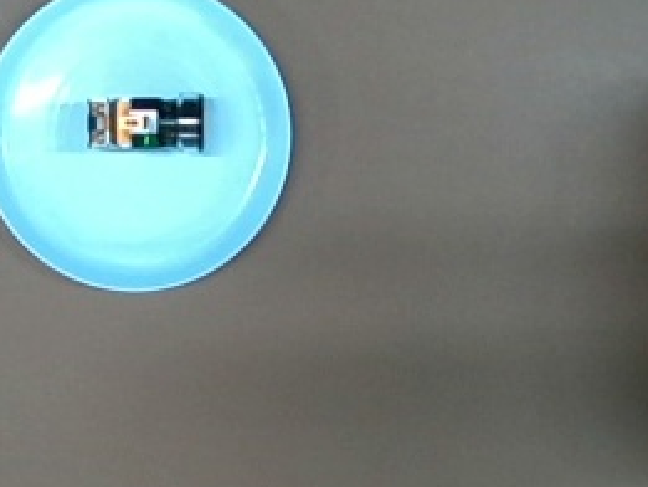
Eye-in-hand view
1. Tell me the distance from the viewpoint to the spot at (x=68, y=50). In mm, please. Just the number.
557
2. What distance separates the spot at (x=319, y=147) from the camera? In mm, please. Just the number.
599
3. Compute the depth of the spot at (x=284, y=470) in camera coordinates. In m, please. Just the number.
0.613
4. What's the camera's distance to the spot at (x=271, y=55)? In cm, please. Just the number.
58.8
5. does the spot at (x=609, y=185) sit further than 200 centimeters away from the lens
No
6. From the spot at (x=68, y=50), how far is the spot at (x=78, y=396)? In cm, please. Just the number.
21.2
